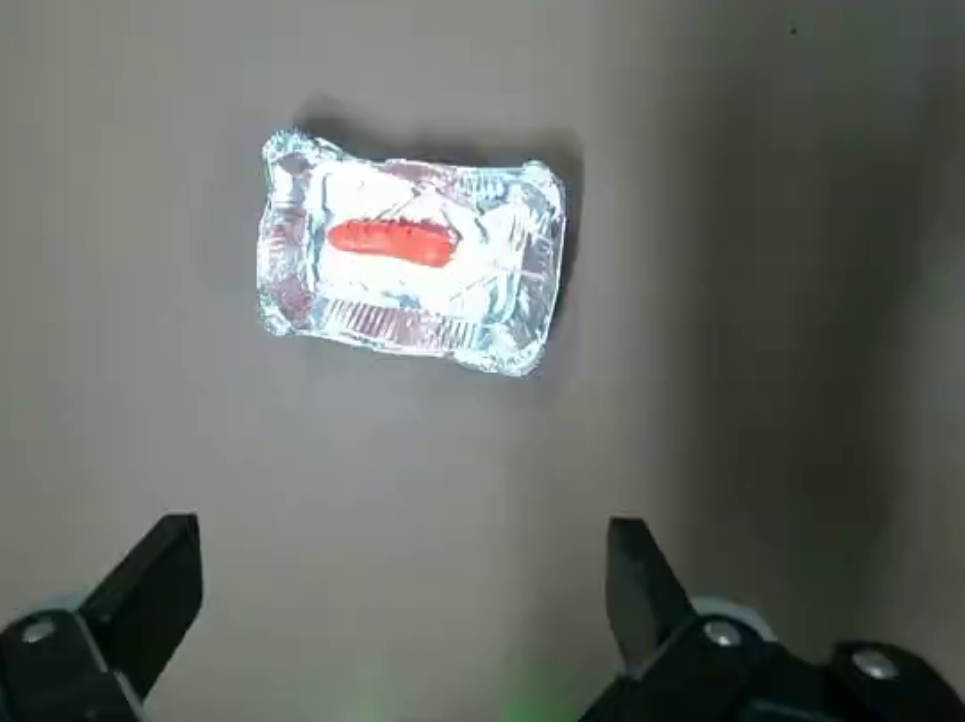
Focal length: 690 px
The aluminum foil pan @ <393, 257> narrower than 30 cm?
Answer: Yep
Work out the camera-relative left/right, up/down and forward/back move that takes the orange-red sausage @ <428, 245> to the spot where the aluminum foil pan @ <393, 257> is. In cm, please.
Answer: 2.8 to the left, 0.9 down and 1.2 forward
